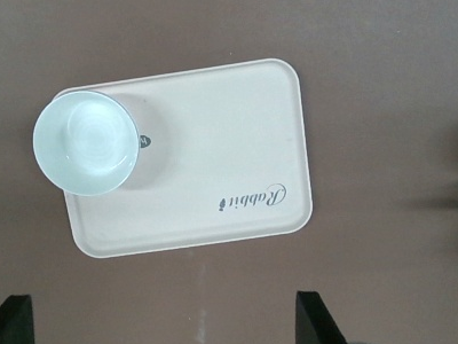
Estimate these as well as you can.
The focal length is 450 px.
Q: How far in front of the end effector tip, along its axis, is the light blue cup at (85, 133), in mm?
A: 373
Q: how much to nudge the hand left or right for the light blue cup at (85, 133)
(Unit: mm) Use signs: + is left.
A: +122
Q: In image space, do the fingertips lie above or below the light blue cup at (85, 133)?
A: below
